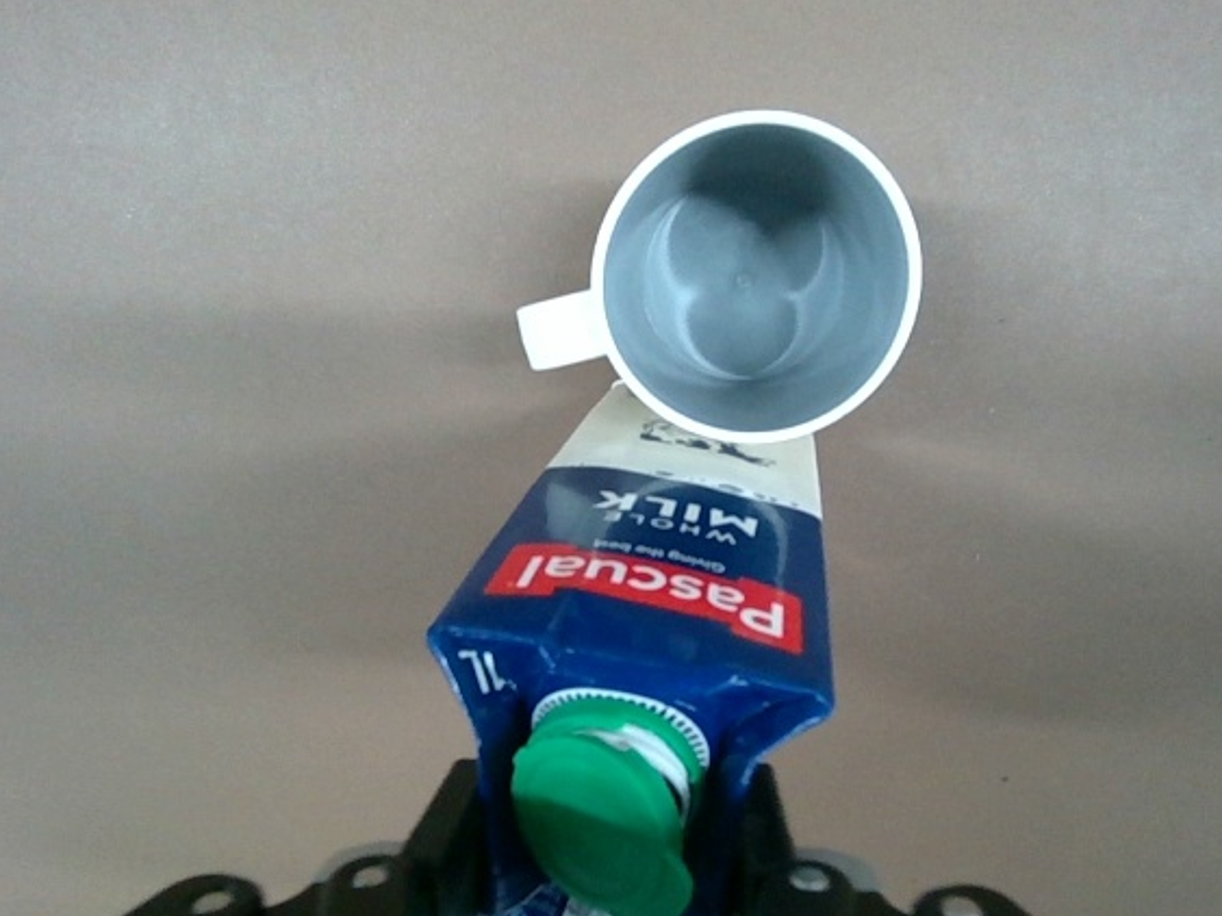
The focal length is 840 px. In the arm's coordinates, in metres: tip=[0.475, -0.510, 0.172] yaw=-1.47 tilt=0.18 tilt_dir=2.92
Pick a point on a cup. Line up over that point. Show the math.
Cup: pixel (754, 274)
Going straight down, the gripper lands at: (611, 837)
Error right in the picture ~ 0.035 m
Error up in the picture ~ 0.109 m
Picture right, in the arm's axes = (cos(yaw), sin(yaw)) = (cos(-1.47), sin(-1.47)) = (0.101, -0.995)
Picture up, in the arm's axes = (-sin(yaw), cos(yaw)) = (0.995, 0.101)
Move = error right * picture right + error up * picture up = 0.035 * (0.101, -0.995) + 0.109 * (0.995, 0.101) = (0.112, -0.024) m
Goal = tip + move = (0.475, -0.510) + (0.112, -0.024) = (0.587, -0.534) m
Distance to move = sqrt(0.112**2 + (-0.024)**2) = 0.115 m
Already lined up (within 0.02 m)? 0.115 >= 0.02, so no
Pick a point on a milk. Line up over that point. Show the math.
Milk: pixel (647, 587)
Going straight down, the gripper lands at: (611, 837)
Error right in the picture ~ 0.008 m
Error up in the picture ~ 0.050 m
Picture right, in the arm's axes = (cos(yaw), sin(yaw)) = (cos(-1.47), sin(-1.47)) = (0.101, -0.995)
Picture up, in the arm's axes = (-sin(yaw), cos(yaw)) = (0.995, 0.101)
Move = error right * picture right + error up * picture up = 0.008 * (0.101, -0.995) + 0.050 * (0.995, 0.101) = (0.051, -0.003) m
Goal = tip + move = (0.475, -0.510) + (0.051, -0.003) = (0.526, -0.513) m
Distance to move = sqrt(0.051**2 + (-0.003)**2) = 0.051 m
Already lined up (within 0.02 m)? 0.051 >= 0.02, so no
